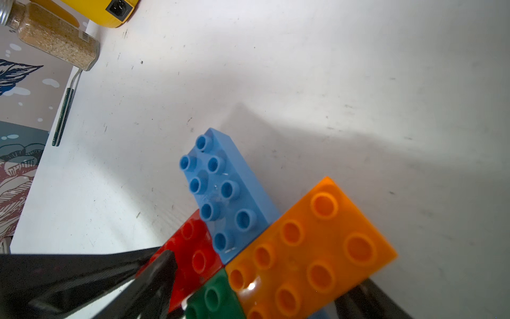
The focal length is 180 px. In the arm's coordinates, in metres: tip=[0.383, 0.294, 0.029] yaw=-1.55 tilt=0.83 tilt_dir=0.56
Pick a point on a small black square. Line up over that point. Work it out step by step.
Small black square: pixel (117, 11)
Spot straight below the gripper: (254, 259)
Error right in the picture ~ -0.252 m
Error up in the picture ~ 0.298 m
Picture right, in the arm's axes = (cos(yaw), sin(yaw)) = (cos(-1.55), sin(-1.55)) = (0.021, -1.000)
Picture up, in the arm's axes = (-sin(yaw), cos(yaw)) = (1.000, 0.021)
Move = error right * picture right + error up * picture up = -0.252 * (0.021, -1.000) + 0.298 * (1.000, 0.021) = (0.293, 0.258) m
New position = tip + move = (0.383, 0.294) + (0.293, 0.258) = (0.676, 0.552) m
Distance to move = sqrt(0.293**2 + 0.258**2) = 0.390 m
Lined up before the move (within 0.02 m)? 0.390 >= 0.02, so no
